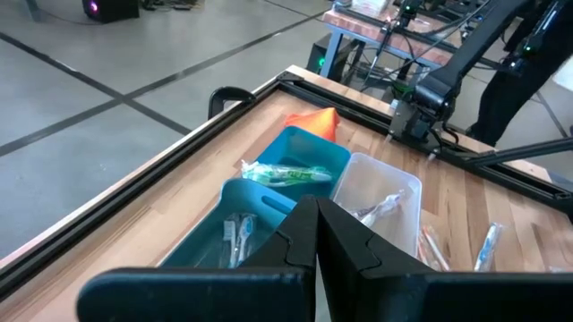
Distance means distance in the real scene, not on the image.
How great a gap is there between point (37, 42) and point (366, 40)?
2.565 m

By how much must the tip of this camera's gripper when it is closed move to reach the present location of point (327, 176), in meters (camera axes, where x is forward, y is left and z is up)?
(0.396, -0.058, -0.004)

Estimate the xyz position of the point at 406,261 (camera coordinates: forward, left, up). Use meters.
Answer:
(0.060, -0.025, -0.021)

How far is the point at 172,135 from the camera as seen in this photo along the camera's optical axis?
6.018ft

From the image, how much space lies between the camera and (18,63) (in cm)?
205.2

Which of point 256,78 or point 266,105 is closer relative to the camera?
point 266,105

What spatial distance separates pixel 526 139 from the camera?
9.618 feet

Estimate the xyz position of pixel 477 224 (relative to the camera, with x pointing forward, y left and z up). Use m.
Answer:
(0.542, -0.358, -0.116)

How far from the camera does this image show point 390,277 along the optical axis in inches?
1.81

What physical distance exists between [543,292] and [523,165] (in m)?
0.887

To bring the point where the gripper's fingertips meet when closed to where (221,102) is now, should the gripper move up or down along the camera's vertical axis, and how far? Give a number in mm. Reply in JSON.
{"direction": "up", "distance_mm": 153}

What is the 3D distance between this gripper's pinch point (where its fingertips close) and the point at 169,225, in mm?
346

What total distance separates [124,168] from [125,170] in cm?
1.6

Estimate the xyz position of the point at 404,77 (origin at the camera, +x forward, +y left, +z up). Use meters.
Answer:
(2.739, -1.101, 0.817)

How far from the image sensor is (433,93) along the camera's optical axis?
621 mm

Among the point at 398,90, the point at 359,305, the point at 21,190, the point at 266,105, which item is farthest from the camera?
the point at 398,90

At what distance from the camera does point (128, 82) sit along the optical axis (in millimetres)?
2181

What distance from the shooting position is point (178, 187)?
1.488 ft

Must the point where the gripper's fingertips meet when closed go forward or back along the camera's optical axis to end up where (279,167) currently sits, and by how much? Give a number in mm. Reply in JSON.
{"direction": "forward", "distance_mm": 325}

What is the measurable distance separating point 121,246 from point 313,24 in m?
4.685

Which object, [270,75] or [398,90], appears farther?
[270,75]

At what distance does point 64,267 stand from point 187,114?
1823mm

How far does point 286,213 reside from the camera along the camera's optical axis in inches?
15.21

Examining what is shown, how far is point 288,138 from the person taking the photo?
1.780ft

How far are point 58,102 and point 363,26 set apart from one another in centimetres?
192.9

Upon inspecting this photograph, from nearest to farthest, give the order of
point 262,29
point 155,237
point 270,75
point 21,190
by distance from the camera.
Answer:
point 155,237
point 21,190
point 270,75
point 262,29

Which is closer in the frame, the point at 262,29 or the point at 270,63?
the point at 270,63
